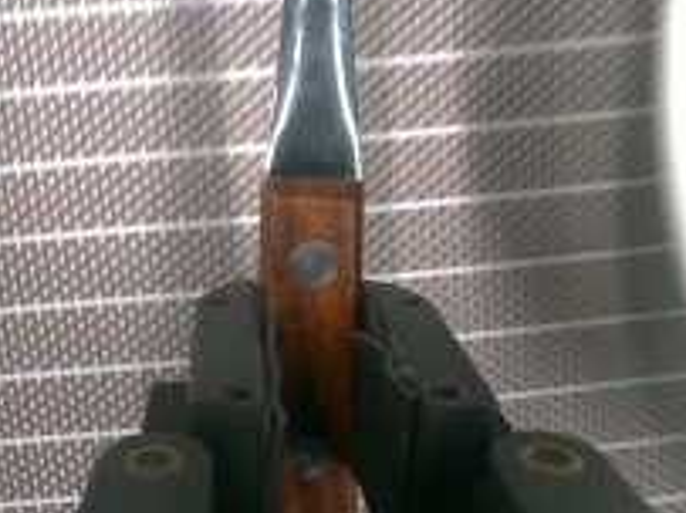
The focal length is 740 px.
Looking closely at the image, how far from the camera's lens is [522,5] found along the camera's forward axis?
13.6 cm

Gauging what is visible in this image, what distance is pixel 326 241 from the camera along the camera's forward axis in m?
0.09

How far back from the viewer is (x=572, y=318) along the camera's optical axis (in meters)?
0.15

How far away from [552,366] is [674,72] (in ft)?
0.21

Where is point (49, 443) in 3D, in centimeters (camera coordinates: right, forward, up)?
(-5.7, 13.4, -3.6)

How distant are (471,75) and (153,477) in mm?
97

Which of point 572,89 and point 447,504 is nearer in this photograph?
point 447,504

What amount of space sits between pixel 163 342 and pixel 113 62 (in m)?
0.05

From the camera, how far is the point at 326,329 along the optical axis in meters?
0.09

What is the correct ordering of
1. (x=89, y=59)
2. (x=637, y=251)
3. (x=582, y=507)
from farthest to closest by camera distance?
(x=637, y=251), (x=89, y=59), (x=582, y=507)

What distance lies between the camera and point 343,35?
89 mm

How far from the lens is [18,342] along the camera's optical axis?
0.427ft

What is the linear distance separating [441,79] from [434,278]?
0.04m

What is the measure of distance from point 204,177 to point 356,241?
0.168ft

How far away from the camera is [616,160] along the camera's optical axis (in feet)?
0.47

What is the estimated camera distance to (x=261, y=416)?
7.2 centimetres

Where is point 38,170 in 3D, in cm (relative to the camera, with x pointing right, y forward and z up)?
(-5.4, 12.6, 1.6)

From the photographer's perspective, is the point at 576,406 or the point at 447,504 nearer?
the point at 447,504

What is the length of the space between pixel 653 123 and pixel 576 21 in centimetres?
2.4

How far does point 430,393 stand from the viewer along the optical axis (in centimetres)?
7.6

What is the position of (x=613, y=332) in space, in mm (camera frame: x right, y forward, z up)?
(51, 149, -15)

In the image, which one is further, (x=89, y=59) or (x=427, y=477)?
(x=89, y=59)

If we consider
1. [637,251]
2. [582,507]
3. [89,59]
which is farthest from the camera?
[637,251]
